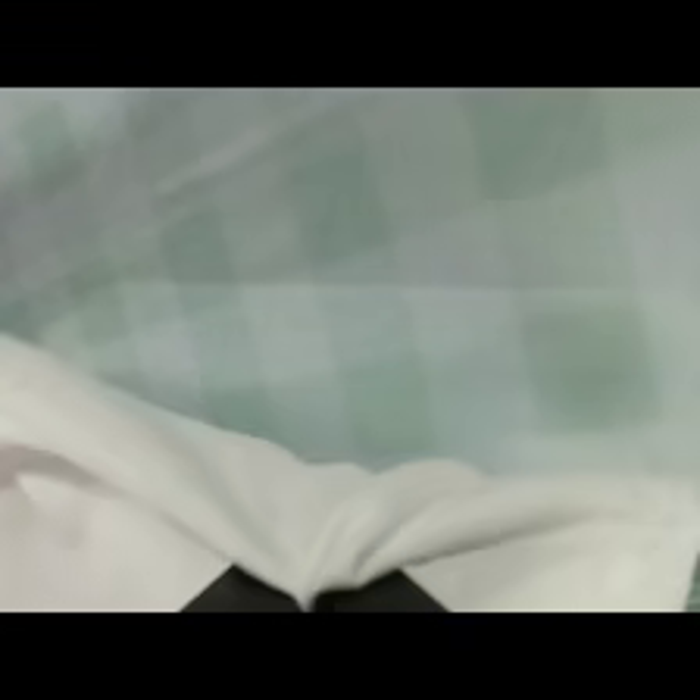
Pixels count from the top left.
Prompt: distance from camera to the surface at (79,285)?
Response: 37.7 cm

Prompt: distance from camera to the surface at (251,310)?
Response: 31.0 cm

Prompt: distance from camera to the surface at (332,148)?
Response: 26.5 cm

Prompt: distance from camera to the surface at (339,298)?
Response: 28.1 cm

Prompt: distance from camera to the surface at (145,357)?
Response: 35.9 cm

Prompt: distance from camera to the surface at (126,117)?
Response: 32.4 cm

